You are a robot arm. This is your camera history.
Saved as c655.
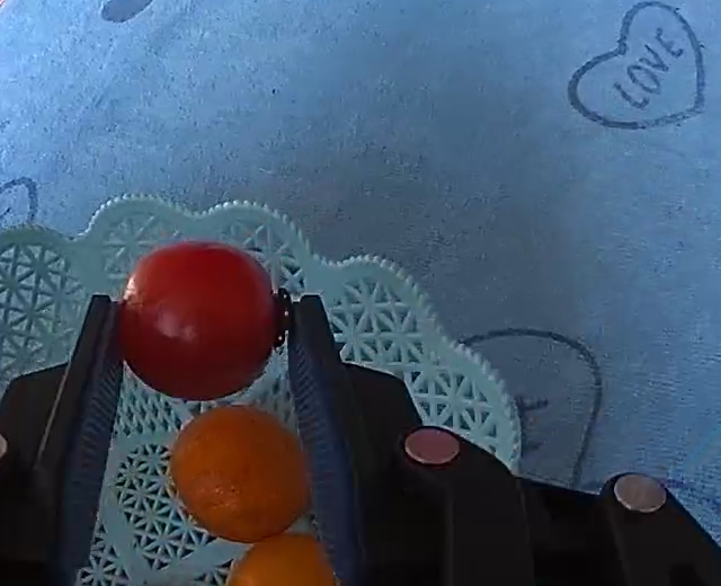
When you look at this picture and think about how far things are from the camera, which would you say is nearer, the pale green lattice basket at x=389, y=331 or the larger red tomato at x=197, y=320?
The larger red tomato
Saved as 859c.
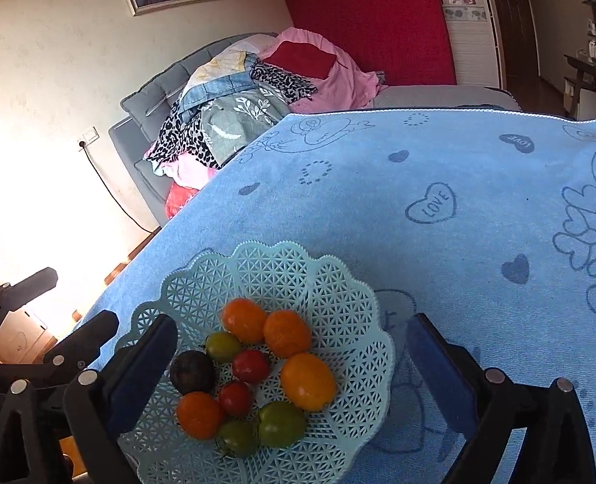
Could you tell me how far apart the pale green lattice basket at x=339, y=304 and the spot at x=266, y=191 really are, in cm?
Around 25.5 cm
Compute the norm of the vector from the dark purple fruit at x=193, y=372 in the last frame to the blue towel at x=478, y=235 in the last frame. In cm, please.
Around 29.3 cm
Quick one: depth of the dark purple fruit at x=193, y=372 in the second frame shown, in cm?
Around 19.8 cm
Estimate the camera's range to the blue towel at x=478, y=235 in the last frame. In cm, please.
Around 25.0 cm
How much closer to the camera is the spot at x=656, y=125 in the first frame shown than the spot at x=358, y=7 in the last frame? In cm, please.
201.0 cm
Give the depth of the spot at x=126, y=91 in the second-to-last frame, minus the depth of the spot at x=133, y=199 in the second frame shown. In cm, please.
-139.4 cm
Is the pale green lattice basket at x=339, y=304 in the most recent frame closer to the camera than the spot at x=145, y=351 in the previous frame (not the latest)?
No
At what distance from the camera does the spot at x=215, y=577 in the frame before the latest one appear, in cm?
Around 19.2 cm
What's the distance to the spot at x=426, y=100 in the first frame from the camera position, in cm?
Around 27.6 cm
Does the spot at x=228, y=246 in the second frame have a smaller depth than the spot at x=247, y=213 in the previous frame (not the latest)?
No
